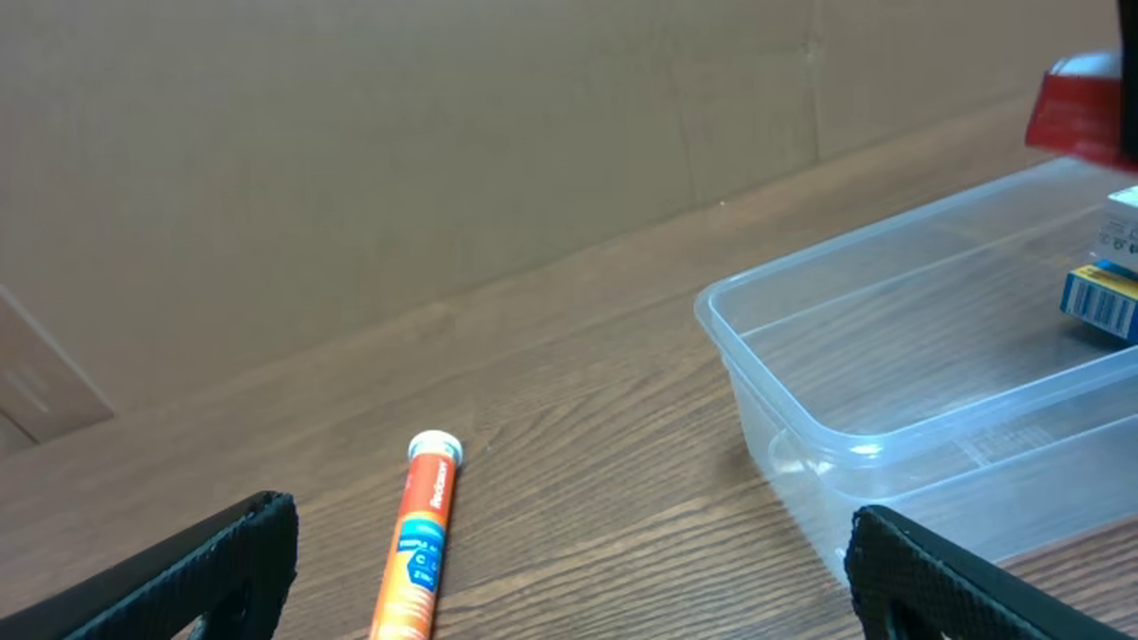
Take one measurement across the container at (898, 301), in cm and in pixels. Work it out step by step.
Actual size ≈ 15.6 cm
Edge pixels: (905, 216), (1022, 552)
Size in pixels = √((1022 − 905)² + (552 − 216)²) = 356 px
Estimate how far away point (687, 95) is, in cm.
57.7
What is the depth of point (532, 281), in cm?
59.4
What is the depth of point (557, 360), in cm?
45.7
